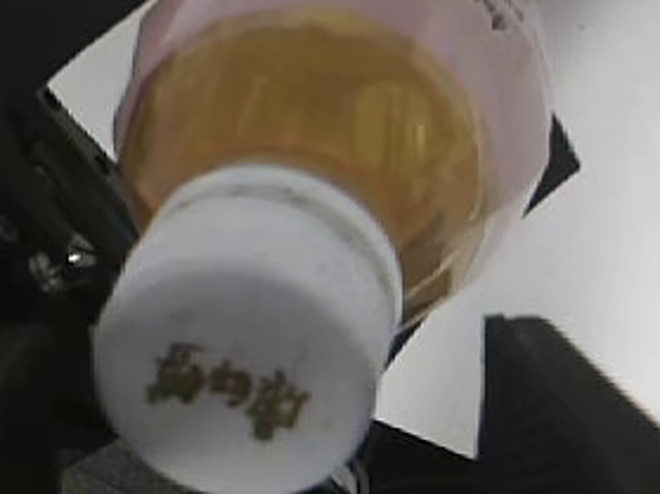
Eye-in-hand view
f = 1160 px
(1) depth from camera for the spot at (242, 39)
(Unit: millimeters)
Solution: 134
(2) The spot at (162, 159) and the spot at (211, 247): which is further from the camera?
Solution: spot at (162, 159)
(3) What's the distance to the spot at (514, 332) from the camera position? (Unit: millimeters)
Solution: 113
(4) How far does the camera sit from the spot at (29, 450)? (Unit: millimeters)
Solution: 107
(5) Is the spot at (240, 426) nearer than 200 mm to the camera or not?
Solution: yes
(6) Estimate the distance that separates the spot at (240, 426) and the spot at (211, 247). (Unit: millimeters)
Solution: 17
(7) Find the depth of the spot at (339, 209). (Unit: millimeters)
Solution: 114
